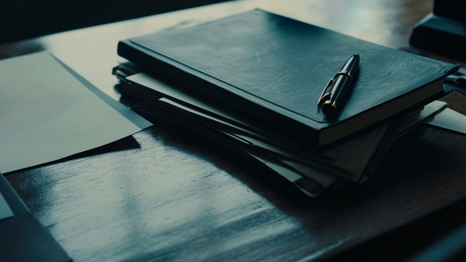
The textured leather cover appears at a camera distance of 74.1 centimetres.
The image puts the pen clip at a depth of 64.8 centimetres.
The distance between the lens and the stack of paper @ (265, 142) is 64.2 centimetres.
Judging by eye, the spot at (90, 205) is 60.2 centimetres from the camera.
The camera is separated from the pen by 65.2 centimetres.
